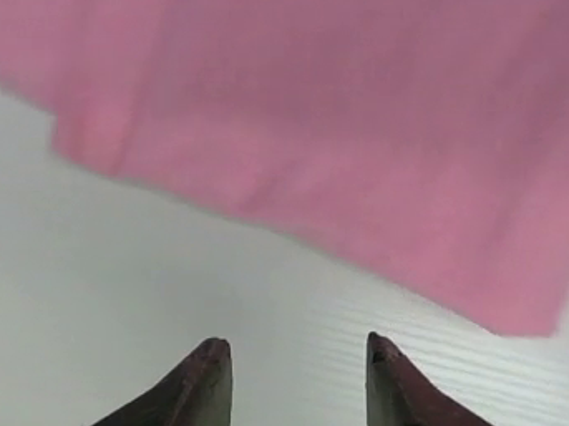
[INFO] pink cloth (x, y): (384, 55)
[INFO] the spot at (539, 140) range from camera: 225 mm.
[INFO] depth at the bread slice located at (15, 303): Bread slice not found.
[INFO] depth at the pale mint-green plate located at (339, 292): Pale mint-green plate not visible.
